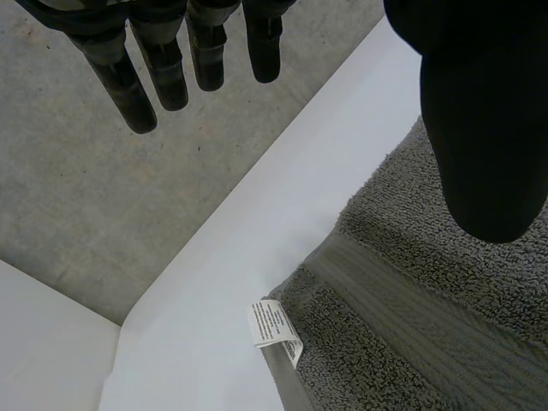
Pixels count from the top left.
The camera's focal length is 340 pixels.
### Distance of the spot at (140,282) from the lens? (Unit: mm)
Estimated at 645 millimetres.

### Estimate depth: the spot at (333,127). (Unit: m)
I'd estimate 0.479 metres.

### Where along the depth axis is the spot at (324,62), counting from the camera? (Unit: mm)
It's roughly 666 millimetres from the lens.

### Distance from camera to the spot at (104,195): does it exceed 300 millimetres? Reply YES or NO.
YES.

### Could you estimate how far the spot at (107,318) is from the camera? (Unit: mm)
The depth is 633 millimetres.

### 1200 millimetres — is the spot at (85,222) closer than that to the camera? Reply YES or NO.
YES.

